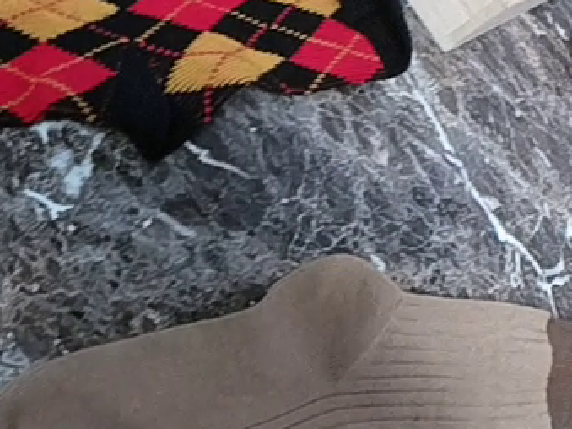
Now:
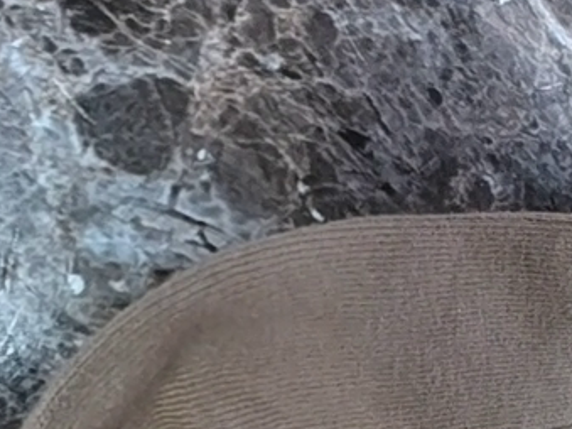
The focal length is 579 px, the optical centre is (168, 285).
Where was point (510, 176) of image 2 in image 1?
[164, 311]
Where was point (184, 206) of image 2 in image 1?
[6, 359]
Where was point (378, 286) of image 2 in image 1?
[99, 377]
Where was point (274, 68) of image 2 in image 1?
[35, 290]
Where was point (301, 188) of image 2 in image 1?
[56, 341]
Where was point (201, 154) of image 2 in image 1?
[9, 335]
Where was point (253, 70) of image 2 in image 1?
[26, 293]
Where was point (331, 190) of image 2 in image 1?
[70, 339]
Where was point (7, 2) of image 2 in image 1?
out of view
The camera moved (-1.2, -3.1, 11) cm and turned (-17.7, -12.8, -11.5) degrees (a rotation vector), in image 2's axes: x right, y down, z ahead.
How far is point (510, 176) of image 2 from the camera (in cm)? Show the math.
In image 1: (164, 311)
Lens distortion: too large to triangulate
Depth by eye ≈ 9.1 cm
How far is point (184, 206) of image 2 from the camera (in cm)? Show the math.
In image 1: (6, 359)
Lens distortion: small
Corrected for the turn = (6, 359) rotated by (17.7, 12.8, 11.5) degrees = (145, 159)
Parallax in y = 159 − 206 = -47 px
Pixels from centre = 159 − 285 = -126 px
Depth = (focal length × move down − pixels from centre × move ahead) / parallax = (579 × (-3.1) − (-126) × 11) / (-47) = (-1794.9 − (-1386)) / (-47) = -408.9 / (-47) = 8.7 cm
